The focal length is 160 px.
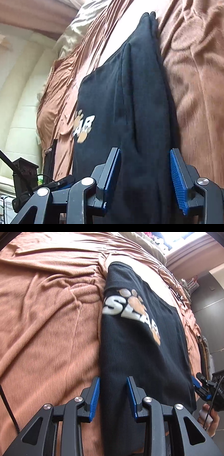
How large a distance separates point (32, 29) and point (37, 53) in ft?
1.177

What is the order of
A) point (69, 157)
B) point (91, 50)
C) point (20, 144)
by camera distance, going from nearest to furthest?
point (69, 157), point (91, 50), point (20, 144)

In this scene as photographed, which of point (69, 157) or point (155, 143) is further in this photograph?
point (69, 157)

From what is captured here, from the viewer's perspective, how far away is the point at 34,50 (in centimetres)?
168.3

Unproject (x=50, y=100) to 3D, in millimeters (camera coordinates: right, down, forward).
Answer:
(-459, -84, 1134)

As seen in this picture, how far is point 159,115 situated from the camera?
0.175 m

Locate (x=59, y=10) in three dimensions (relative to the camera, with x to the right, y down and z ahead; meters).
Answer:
(-0.630, -1.086, 1.446)

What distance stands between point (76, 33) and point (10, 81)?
34.06 inches

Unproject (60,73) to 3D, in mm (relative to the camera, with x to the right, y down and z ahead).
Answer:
(-418, -300, 1201)

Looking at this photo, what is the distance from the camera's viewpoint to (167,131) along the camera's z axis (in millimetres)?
158

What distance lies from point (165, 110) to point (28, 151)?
4.364 ft

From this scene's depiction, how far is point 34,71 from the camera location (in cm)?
157.2

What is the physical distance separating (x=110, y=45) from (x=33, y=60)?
146.7cm

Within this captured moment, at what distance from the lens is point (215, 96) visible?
0.128 meters

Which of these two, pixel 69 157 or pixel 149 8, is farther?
pixel 69 157

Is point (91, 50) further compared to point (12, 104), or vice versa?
point (12, 104)

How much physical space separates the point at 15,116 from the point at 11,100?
0.548 ft

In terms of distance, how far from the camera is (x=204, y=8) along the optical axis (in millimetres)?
171

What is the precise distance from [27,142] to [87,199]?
137.8 cm

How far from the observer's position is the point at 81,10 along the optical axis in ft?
3.730

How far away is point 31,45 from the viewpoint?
1.679 meters

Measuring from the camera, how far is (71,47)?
47.66 inches

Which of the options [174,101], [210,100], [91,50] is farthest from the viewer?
[91,50]
